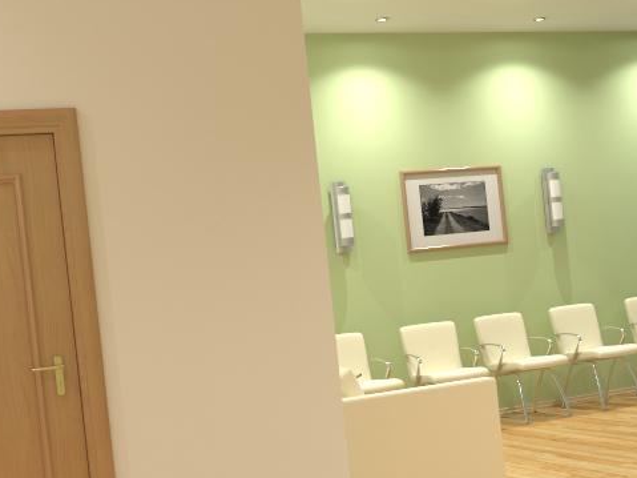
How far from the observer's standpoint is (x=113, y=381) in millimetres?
4801

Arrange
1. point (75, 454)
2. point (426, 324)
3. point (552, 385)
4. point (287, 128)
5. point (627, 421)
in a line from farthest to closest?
point (552, 385)
point (426, 324)
point (627, 421)
point (287, 128)
point (75, 454)

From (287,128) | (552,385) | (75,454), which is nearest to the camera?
(75,454)

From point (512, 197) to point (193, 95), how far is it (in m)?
5.84

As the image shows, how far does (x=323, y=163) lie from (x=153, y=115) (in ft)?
15.8

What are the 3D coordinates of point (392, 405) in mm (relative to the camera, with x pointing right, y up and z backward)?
(366, -816, -5747)

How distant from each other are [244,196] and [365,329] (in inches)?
190

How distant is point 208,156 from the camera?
5029 millimetres

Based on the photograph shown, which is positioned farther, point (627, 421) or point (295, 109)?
point (627, 421)

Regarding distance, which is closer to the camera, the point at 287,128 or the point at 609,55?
the point at 287,128

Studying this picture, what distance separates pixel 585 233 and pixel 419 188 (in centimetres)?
174

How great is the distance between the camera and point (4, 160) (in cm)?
471

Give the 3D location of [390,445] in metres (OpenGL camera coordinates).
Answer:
(0.35, -1.01, -5.73)

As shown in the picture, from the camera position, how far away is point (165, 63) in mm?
4985

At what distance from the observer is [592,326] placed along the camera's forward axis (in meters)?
10.4

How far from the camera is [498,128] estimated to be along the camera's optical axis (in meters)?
10.4

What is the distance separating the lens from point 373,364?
32.0 feet

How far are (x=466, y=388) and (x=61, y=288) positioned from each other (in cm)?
218

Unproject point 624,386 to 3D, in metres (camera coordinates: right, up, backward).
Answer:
(2.82, -1.36, -10.73)

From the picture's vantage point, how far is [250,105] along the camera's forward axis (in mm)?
5120

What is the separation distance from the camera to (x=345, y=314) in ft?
31.8

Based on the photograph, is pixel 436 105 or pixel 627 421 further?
pixel 436 105

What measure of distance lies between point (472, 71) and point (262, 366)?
5879 millimetres
